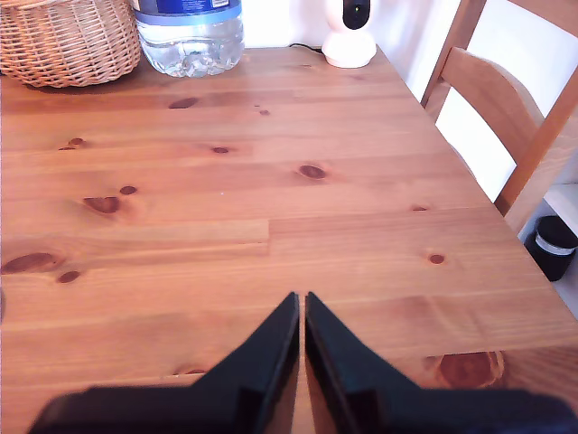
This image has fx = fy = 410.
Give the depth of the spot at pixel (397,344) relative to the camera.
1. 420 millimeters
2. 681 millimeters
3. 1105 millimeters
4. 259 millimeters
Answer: 4.
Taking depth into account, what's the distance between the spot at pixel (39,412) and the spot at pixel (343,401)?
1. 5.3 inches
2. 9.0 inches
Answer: 2.
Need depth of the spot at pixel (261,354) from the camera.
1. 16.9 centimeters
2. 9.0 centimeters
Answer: 2.
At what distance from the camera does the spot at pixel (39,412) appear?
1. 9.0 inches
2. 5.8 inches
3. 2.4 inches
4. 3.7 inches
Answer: 1.
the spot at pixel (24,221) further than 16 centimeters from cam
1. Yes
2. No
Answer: 1.
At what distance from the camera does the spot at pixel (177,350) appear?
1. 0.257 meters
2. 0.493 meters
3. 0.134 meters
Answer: 1.
